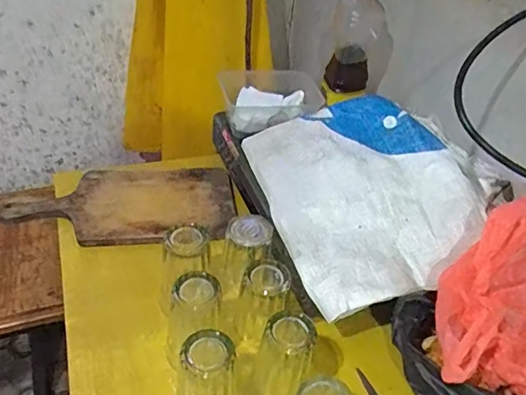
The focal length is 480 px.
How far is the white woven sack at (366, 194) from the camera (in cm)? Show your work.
Edges: (293, 263), (491, 181)
Physical size ≈ 31.2 cm
Apparent size = √((491 − 293)² + (263 − 181)²) = 214 px
Depth = focal length × physical size ÷ apparent size = 480 × 31.2 ÷ 214 = 70.0 cm
